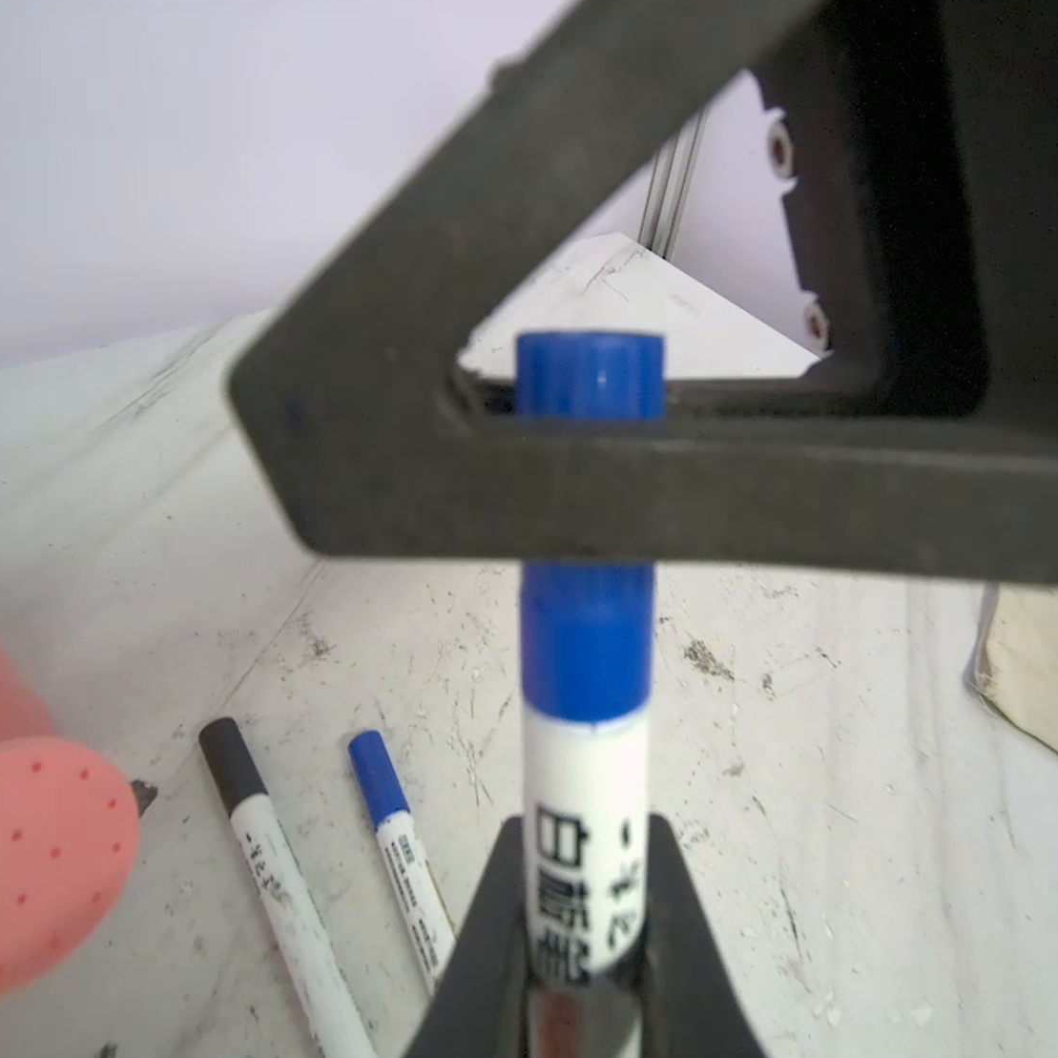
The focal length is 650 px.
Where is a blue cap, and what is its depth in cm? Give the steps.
Location: (380, 786)
Edges: (360, 733), (390, 815)
Span in pixels = sqrt((390 - 360)^2 + (815 - 733)^2) = 87 px
True span ≈ 3.2 cm
Distance from the camera = focal length * true span / span in pixels = 650 * 3.2 / 87 = 23.9 cm
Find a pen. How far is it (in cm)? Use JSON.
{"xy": [335, 1025], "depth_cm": 19.3}
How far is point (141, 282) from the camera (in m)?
0.40
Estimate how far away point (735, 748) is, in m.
0.30
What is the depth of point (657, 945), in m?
0.06
